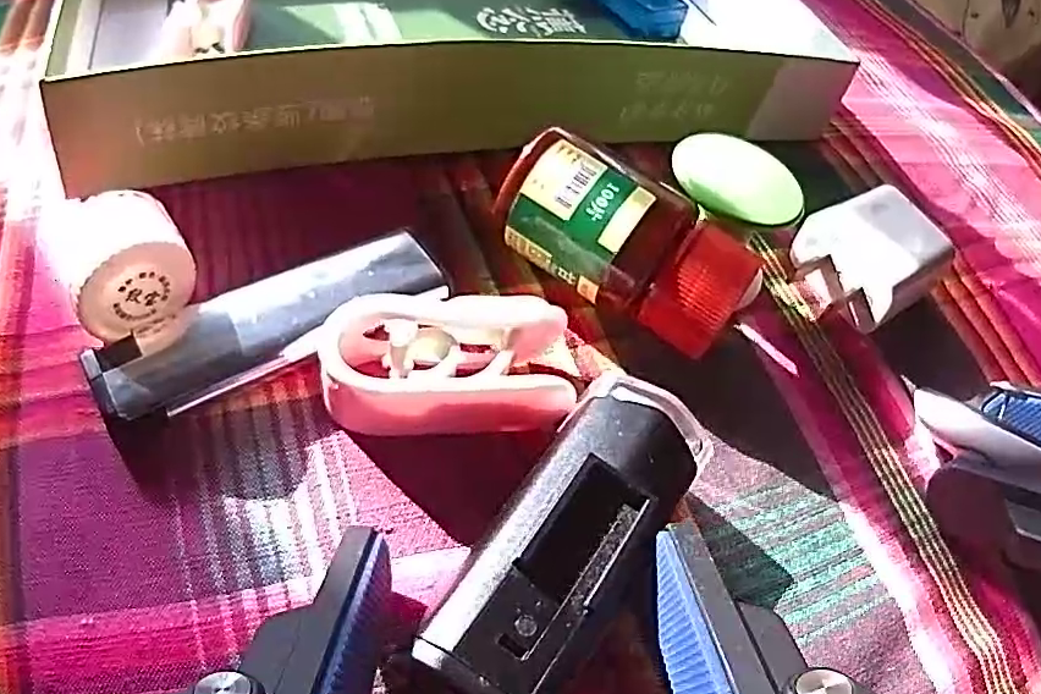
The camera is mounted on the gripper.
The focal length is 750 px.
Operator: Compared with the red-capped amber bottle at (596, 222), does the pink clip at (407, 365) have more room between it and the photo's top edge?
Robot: yes
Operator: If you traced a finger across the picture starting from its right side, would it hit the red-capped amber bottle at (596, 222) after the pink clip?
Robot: no
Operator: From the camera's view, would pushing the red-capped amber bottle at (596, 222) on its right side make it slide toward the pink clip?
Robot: yes
